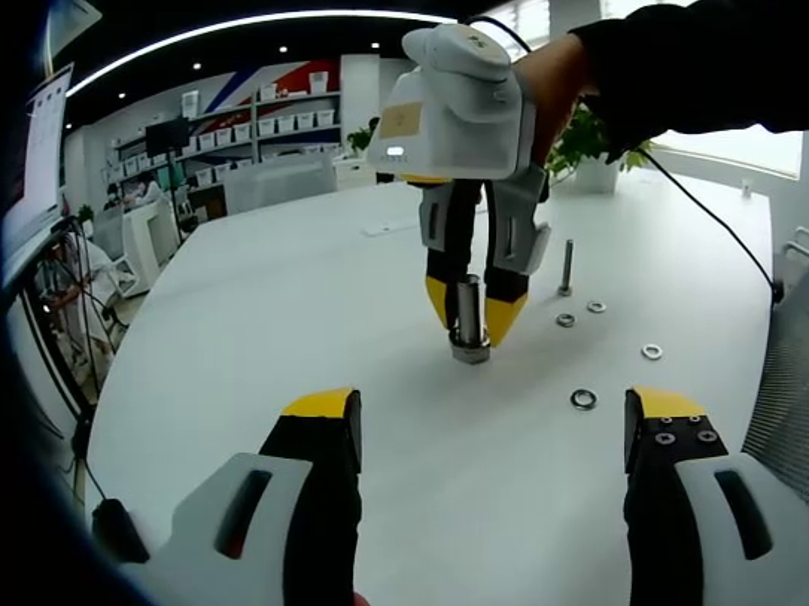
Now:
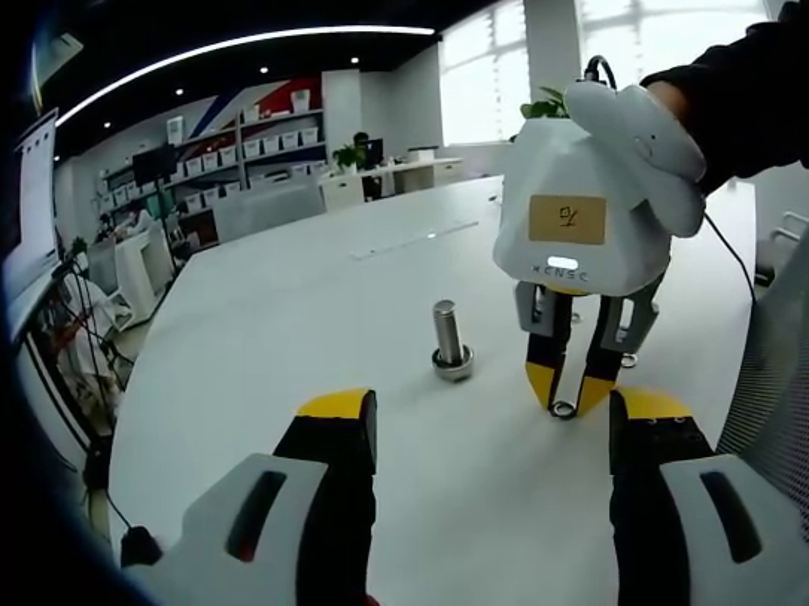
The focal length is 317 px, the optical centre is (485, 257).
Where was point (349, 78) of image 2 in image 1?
[368, 63]
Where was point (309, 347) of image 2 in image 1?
[313, 319]
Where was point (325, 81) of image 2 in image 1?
[344, 64]
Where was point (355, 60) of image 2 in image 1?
[375, 45]
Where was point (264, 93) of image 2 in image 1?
[282, 72]
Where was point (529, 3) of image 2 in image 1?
[554, 0]
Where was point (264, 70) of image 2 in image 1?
[283, 50]
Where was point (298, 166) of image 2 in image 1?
[312, 146]
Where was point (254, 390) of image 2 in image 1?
[250, 361]
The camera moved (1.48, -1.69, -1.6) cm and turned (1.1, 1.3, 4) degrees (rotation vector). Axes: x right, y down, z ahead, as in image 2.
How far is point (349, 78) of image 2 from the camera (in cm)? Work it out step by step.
Same point in image 1: (368, 63)
Lens distortion: too large to triangulate
Depth by eye ≈ 477.5 cm
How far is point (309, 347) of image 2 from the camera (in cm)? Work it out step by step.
Same point in image 1: (313, 319)
Lens distortion: too large to triangulate
Depth by eye ≈ 29.7 cm
